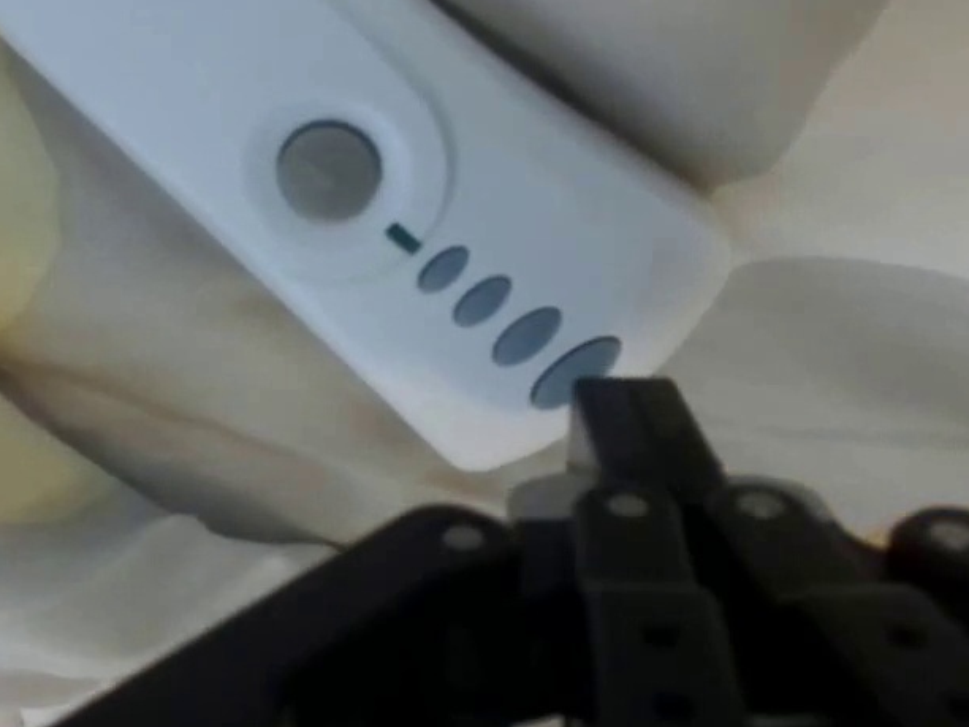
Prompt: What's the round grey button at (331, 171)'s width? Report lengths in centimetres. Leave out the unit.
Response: 1.5

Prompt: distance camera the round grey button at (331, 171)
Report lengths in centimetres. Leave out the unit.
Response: 16.6

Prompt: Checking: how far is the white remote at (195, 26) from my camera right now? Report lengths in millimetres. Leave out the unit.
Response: 158

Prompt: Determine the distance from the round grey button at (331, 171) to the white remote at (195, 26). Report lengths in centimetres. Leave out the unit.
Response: 2.7

